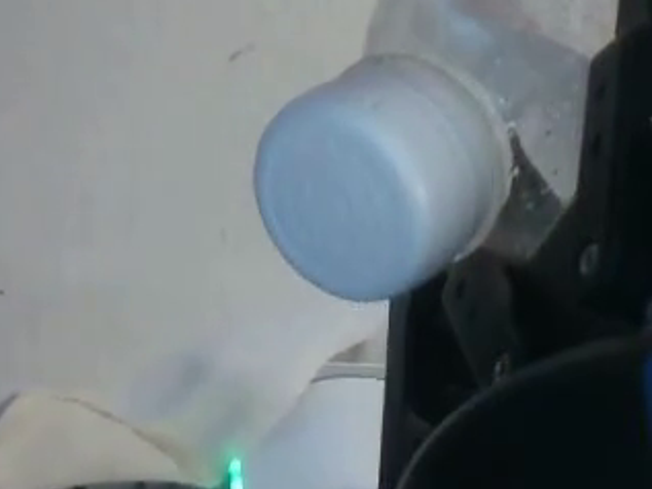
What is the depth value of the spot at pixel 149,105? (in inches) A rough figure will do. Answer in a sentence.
Looking through the camera, the spot at pixel 149,105 is about 26 inches away.
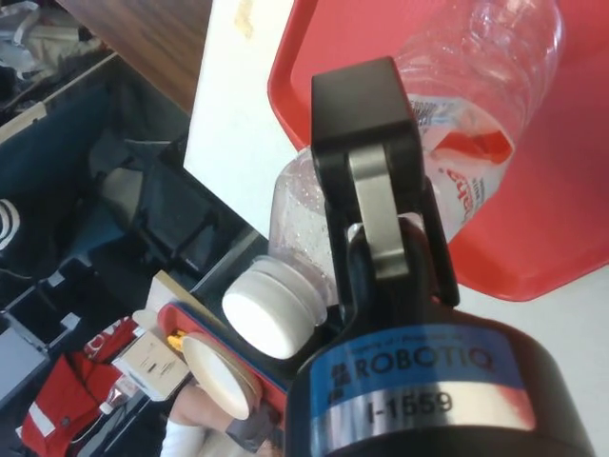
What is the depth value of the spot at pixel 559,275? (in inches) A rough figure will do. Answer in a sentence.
Looking through the camera, the spot at pixel 559,275 is about 16 inches away.
